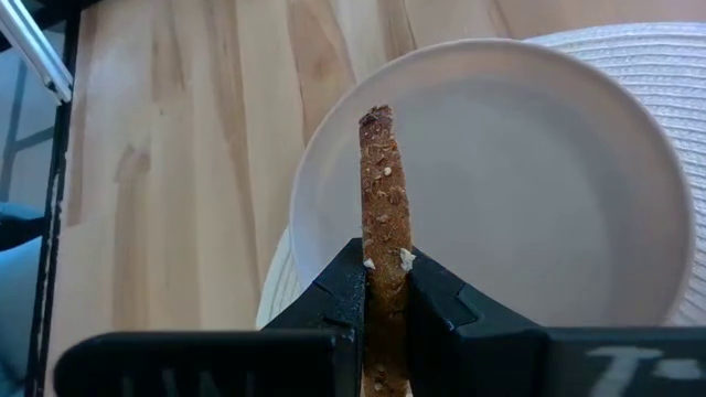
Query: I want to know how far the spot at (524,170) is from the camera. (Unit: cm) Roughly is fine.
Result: approx. 19 cm
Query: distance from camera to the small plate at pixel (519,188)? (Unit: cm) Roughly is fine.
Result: approx. 19 cm
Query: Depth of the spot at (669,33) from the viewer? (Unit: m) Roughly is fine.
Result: approx. 0.19 m
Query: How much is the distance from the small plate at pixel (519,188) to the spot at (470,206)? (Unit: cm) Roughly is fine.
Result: approx. 3 cm
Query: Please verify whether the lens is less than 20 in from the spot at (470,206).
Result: yep
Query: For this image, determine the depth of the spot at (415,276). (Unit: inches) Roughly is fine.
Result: approx. 3 in
